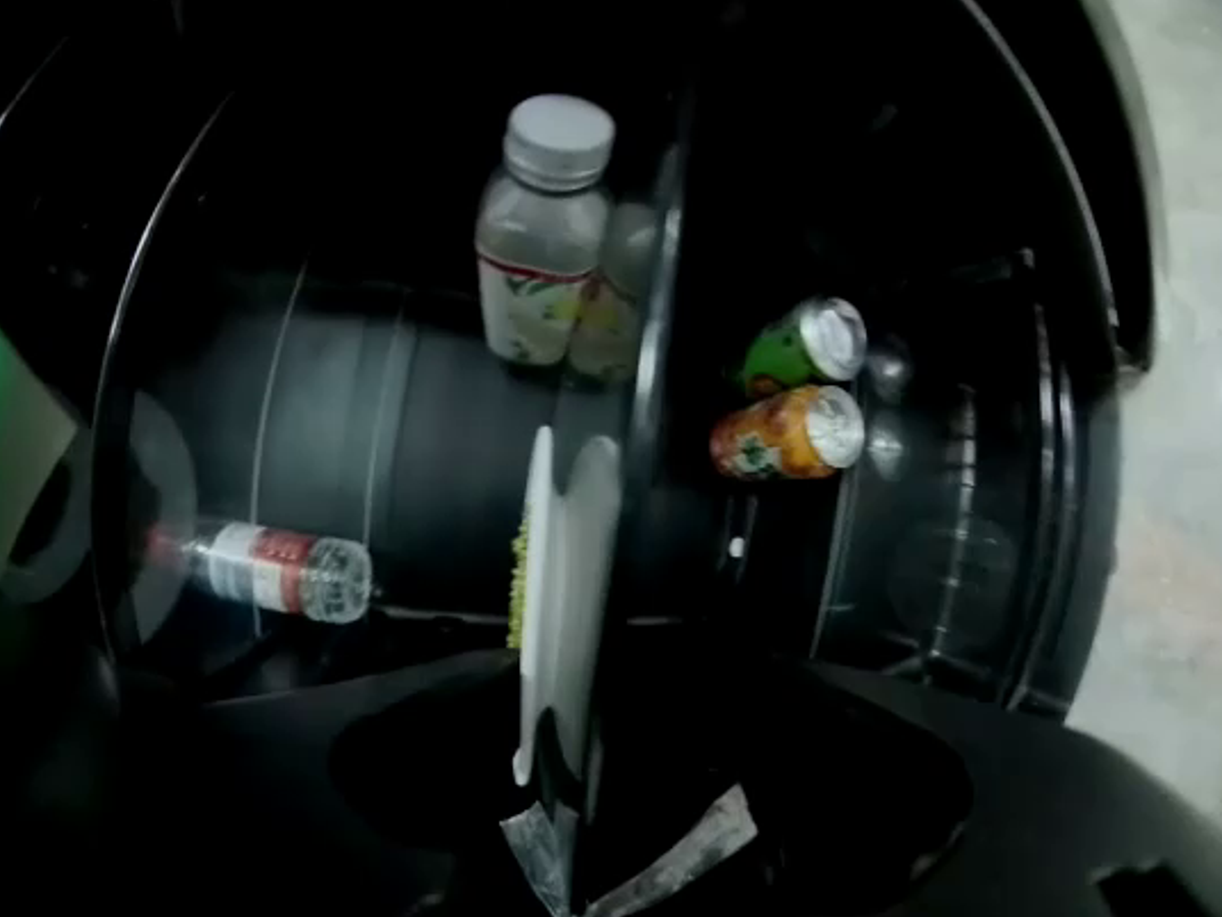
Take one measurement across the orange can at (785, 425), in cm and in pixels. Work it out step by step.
True span: about 5.7 cm
Edge pixels: (785, 391), (787, 478)
Span in pixels = sqrt((787 - 785)^2 + (478 - 391)^2) = 87 px
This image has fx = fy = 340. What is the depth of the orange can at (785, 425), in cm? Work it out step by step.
Depth = focal length * true span / span in pixels = 340 * 5.7 / 87 = 22.3 cm
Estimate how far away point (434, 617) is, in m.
0.264
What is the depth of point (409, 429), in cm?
25.4
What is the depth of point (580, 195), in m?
0.117
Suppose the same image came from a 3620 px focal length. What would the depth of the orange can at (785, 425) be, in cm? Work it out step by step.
Depth = focal length * true span / span in pixels = 3620 * 5.7 / 87 = 237.2 cm
